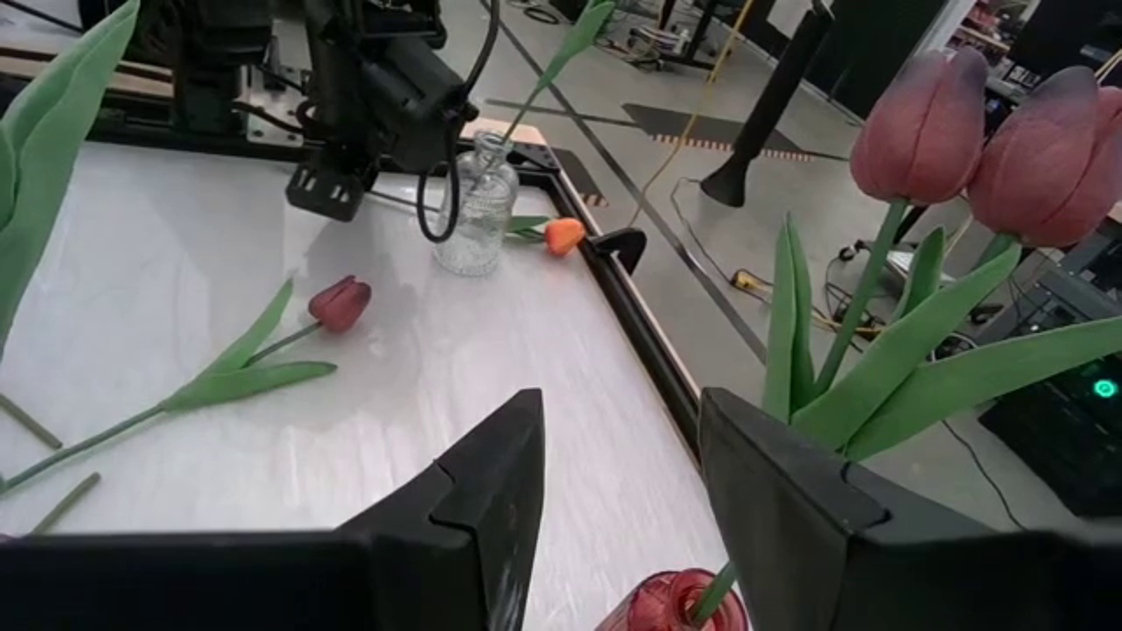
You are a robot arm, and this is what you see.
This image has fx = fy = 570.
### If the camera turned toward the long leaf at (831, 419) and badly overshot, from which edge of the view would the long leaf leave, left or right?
left

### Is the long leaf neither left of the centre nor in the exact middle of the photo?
yes

